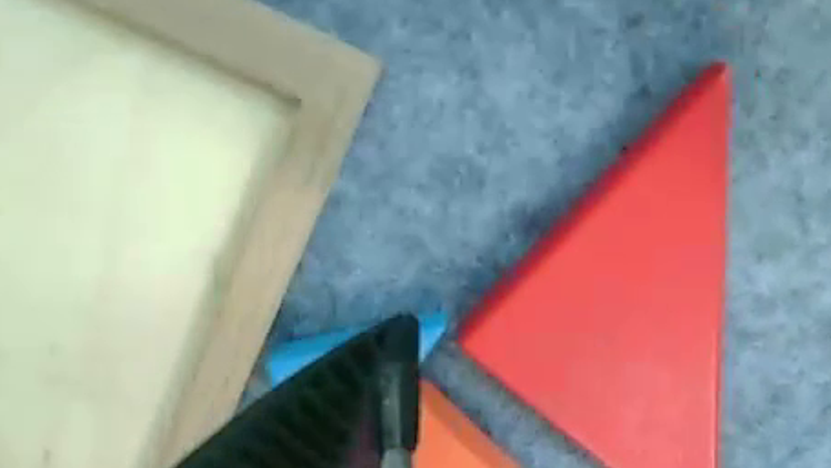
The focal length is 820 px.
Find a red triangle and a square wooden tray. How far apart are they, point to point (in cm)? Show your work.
Red triangle: at (599, 331), depth ≈ 14.6 cm
Square wooden tray: at (125, 132), depth ≈ 14.4 cm
Offset across the image ≈ 9.0 cm
Depth offset = 14.6 - 14.4 = 0.2 cm
Straight-line distance = √(offset across the image² + depth offset²) = √(9.0² + 0.2²) = 9.0 cm
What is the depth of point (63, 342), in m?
0.156
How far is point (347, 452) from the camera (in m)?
0.097
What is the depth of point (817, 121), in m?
0.145
